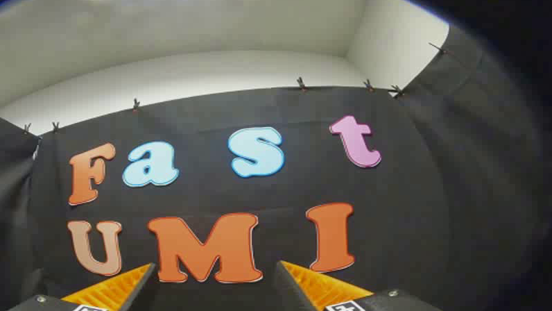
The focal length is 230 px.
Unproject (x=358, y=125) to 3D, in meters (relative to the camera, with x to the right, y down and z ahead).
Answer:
(0.351, -0.152, 0.912)

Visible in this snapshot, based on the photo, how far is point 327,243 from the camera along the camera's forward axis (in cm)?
71.1

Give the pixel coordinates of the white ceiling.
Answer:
(182,19)

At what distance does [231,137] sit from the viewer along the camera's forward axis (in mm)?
828

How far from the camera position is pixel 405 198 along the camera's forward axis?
2.627 ft

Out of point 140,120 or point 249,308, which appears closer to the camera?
point 249,308

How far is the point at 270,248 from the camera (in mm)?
682

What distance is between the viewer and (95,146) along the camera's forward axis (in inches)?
30.22

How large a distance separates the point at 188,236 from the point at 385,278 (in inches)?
29.81

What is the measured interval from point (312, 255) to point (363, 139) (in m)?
0.54

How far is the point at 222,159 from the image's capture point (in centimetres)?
78.9

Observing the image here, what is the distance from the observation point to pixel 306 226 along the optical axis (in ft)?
2.38

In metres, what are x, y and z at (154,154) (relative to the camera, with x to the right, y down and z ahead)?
(-0.450, -0.015, 0.764)

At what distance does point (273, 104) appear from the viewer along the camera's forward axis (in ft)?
2.99

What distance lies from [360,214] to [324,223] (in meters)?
0.15

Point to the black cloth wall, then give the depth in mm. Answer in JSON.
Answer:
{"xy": [210, 185], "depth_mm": 746}

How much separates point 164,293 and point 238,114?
32.23 inches
